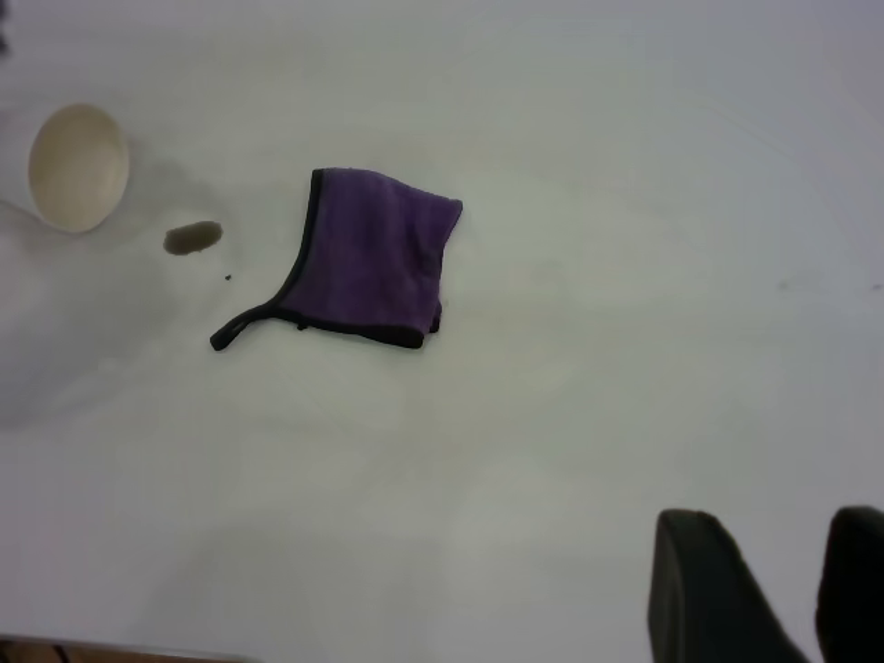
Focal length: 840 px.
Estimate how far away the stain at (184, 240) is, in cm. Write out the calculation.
Actual size ~ 4.2 cm
Edge pixels: (163, 246), (222, 230)
Apparent size = sqrt((222 - 163)**2 + (246 - 230)**2) = 61 px
Distance from the camera = focal length * actual size / apparent size = 840 * 4.2 / 61 = 57.8 cm
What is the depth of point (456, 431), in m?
0.510
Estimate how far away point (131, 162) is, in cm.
63.4
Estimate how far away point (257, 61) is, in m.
0.683
